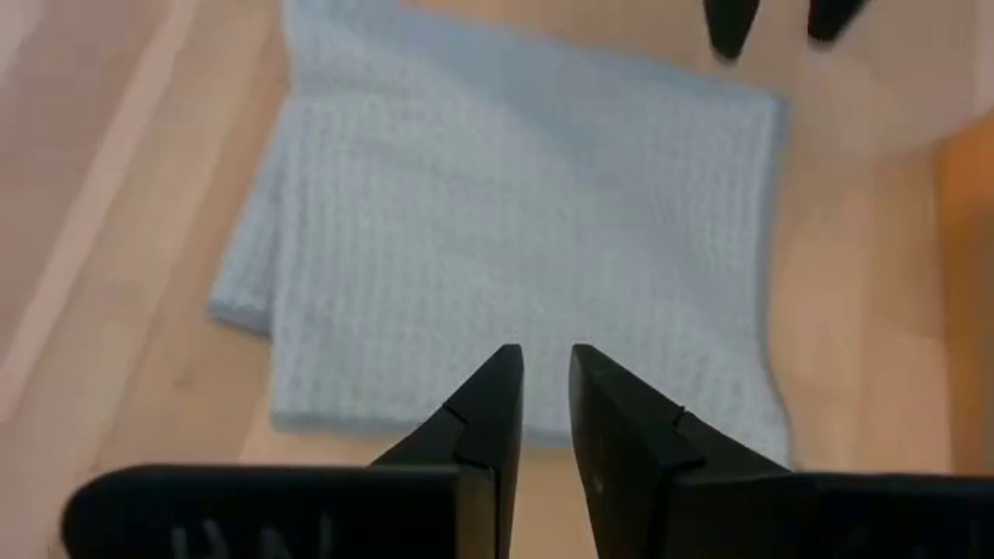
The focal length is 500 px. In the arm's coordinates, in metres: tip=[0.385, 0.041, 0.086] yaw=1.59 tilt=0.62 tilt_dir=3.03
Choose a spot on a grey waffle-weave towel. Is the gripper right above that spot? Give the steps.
Grey waffle-weave towel: at (516, 187)
Where the gripper would land: (507, 394)
Gap right in the image ≈ 0.004 m
Gap up in the image ≈ 0.087 m
Image right, in the arm's axes = (cos(yaw), sin(yaw)) = (cos(1.59), sin(1.59)) = (-0.019, 1.000)
Image up, in the arm's axes = (-sin(yaw), cos(yaw)) = (-1.000, -0.019)
Move = gap right × image right + gap up × image up = 0.004 × (-0.019, 1.000) + 0.087 × (-1.000, -0.019) = (-0.087, 0.002) m
Target = tip + move = (0.385, 0.041) + (-0.087, 0.002) = (0.298, 0.043) m
Distance to move = √((-0.087)² + 0.002²) = 0.087 m
Lined up (within 0.02 m)? 0.087 ≥ 0.02, so no
